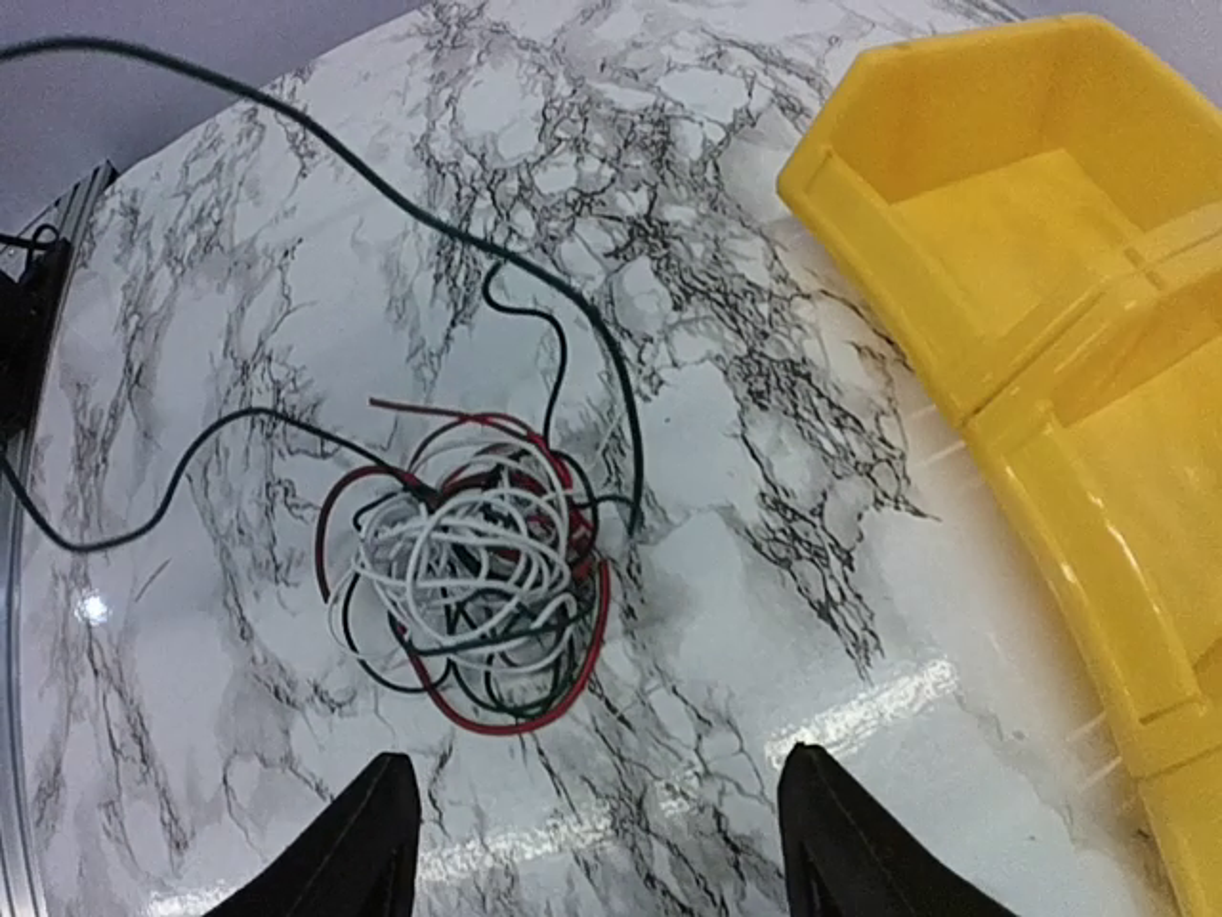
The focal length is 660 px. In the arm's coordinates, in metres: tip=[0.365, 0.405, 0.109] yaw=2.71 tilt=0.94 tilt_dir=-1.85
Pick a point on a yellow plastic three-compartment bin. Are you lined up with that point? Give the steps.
Yellow plastic three-compartment bin: at (1012, 182)
Where the gripper would land if it went straight down: (667, 774)
Offset right in the picture ~ 0.178 m
Offset up in the picture ~ 0.225 m
Picture right, in the arm's axes = (cos(yaw), sin(yaw)) = (cos(2.71), sin(2.71)) = (-0.908, 0.418)
Picture up, in the arm's axes = (-sin(yaw), cos(yaw)) = (-0.418, -0.908)
Move = offset right * picture right + offset up * picture up = 0.178 * (-0.908, 0.418) + 0.225 * (-0.418, -0.908) = (-0.256, -0.130) m
New position = tip + move = (0.365, 0.405) + (-0.256, -0.130) = (0.109, 0.275) m
Distance to move = sqrt((-0.256)**2 + (-0.130)**2) = 0.287 m
Lined up (within 0.02 m)? 0.287 >= 0.02, so no
